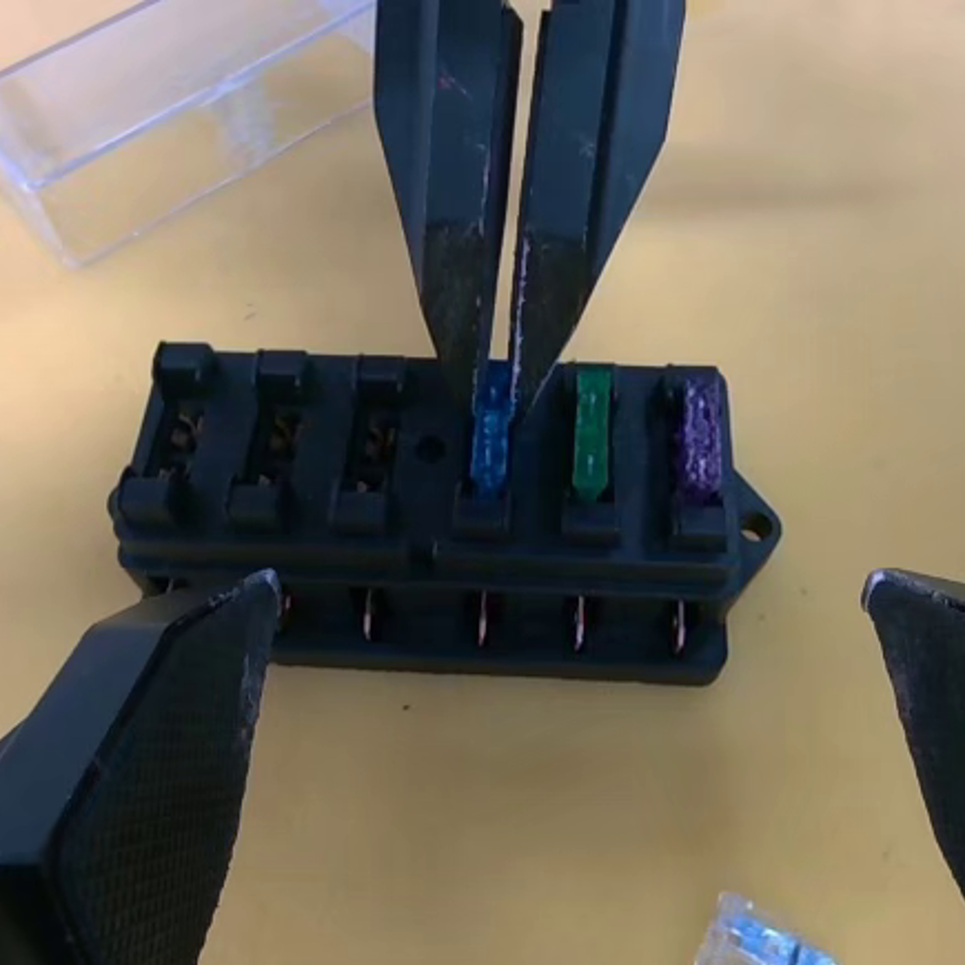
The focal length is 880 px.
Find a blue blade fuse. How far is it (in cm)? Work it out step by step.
Location: (493, 411)
Edge pixels: (486, 498), (496, 363)
Apparent size = √((496 - 486)² + (498 - 363)²) = 135 px
Real size ≈ 2.1 cm
Depth = focal length · real size / apparent size = 880 · 2.1 / 135 = 13.7 cm
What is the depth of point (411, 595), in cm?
13.5
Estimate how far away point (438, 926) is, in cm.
12.1
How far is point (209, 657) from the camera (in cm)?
8.1
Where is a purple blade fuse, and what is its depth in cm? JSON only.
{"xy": [699, 431], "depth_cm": 12.9}
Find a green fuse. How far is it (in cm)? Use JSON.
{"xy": [595, 378], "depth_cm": 13.3}
